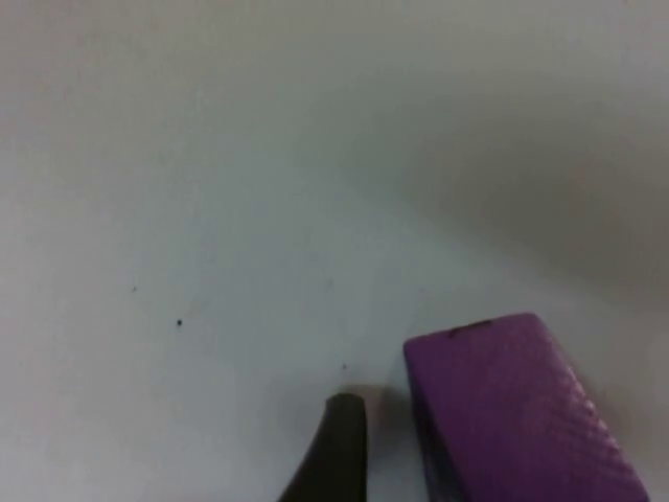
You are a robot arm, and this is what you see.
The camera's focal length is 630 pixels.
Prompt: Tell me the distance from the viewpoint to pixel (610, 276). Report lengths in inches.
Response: 5.3 in

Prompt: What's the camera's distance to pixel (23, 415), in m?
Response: 0.112 m

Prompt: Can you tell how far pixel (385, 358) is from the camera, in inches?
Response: 4.9 in

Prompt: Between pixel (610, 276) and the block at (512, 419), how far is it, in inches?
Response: 1.7 in

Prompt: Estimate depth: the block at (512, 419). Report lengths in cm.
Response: 11.1 cm

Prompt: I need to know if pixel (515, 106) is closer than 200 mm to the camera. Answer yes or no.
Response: Yes

